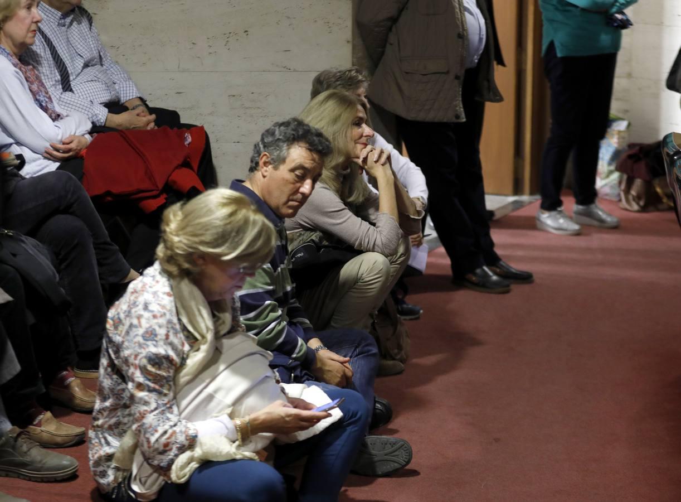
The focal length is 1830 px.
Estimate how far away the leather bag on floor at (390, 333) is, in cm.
644.1
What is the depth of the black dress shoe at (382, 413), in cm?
555.9
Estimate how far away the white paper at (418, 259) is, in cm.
708.6
